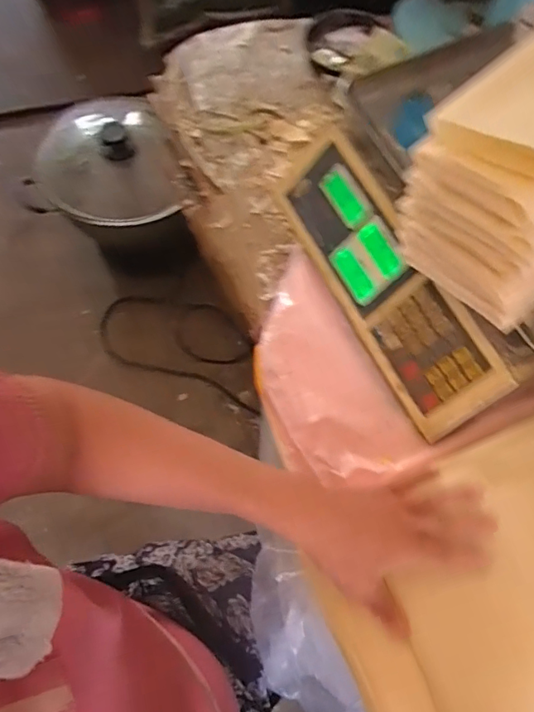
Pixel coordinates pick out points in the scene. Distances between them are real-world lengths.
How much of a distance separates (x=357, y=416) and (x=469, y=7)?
0.728m

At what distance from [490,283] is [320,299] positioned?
7.45 inches

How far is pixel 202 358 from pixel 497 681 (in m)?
0.890

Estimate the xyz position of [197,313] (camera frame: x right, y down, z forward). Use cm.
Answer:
(-15.1, -8.7, 116.5)

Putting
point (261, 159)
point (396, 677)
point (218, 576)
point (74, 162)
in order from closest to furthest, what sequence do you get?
point (396, 677) < point (218, 576) < point (261, 159) < point (74, 162)

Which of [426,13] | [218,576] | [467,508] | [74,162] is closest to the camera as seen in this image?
[467,508]

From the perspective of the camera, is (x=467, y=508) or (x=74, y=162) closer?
(x=467, y=508)

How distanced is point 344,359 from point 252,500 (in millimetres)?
200

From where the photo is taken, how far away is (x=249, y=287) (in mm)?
630

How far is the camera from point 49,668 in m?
0.228

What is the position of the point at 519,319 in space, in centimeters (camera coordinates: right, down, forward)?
(20.6, -2.9, 38.4)

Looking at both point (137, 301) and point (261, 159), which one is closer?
point (261, 159)

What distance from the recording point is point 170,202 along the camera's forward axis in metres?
1.010

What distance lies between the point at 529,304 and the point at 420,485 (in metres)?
0.173

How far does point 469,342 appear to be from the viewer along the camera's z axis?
0.425 meters

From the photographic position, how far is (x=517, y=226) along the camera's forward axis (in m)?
0.332

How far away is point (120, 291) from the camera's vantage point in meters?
1.199

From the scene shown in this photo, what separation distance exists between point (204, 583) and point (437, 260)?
15.07 inches

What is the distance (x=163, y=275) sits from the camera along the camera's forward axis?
118.1cm

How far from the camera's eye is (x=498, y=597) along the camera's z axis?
1.093 ft

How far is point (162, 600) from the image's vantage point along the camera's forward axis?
1.536ft

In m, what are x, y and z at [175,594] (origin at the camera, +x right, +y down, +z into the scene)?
(-0.090, 0.238, 0.467)

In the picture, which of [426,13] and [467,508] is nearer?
[467,508]
